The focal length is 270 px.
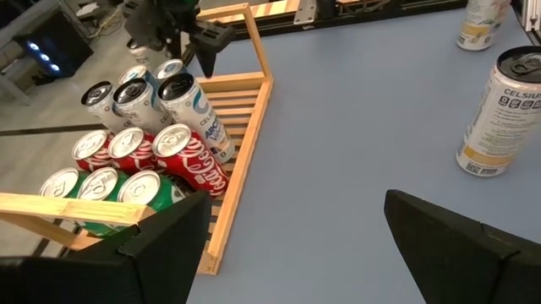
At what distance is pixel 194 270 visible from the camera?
0.091m

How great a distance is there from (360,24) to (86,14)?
3.921 m

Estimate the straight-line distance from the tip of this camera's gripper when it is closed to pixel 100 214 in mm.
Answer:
203

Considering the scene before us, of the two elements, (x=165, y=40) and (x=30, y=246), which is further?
(x=30, y=246)

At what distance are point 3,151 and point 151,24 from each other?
276.2cm

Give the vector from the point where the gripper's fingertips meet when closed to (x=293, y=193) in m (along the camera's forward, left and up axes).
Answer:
(0.288, -0.020, -0.039)

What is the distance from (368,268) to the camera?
31.3 centimetres

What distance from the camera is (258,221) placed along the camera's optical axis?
1.252ft

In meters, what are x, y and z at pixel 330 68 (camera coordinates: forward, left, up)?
(0.556, -0.116, 0.173)

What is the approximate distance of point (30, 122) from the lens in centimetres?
242.0

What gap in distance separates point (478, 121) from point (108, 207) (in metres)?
0.386

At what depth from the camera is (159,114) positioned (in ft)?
1.274

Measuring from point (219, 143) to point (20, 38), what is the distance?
3.291m

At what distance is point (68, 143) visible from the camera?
2.055 meters

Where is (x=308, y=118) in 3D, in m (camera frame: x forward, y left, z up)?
(0.484, -0.062, 0.062)

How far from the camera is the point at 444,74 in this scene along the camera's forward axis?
1.547ft

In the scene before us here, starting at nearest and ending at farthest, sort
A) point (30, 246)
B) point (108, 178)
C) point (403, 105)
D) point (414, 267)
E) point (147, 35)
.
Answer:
point (414, 267) → point (108, 178) → point (147, 35) → point (403, 105) → point (30, 246)

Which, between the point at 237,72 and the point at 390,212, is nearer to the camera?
the point at 390,212

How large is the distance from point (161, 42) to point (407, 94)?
0.401m

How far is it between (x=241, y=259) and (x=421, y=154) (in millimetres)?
289

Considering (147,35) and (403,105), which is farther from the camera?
(403,105)

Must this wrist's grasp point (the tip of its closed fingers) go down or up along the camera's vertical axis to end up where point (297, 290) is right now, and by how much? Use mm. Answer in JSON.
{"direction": "down", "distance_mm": 139}

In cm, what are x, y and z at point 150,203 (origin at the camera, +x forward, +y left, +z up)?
(28.6, 12.8, -5.2)

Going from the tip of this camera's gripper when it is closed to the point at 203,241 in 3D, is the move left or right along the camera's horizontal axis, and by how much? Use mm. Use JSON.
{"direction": "left", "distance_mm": 35}

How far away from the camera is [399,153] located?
39.7 centimetres

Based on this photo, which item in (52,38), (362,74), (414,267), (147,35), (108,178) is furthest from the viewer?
(52,38)

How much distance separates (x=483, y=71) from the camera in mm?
453
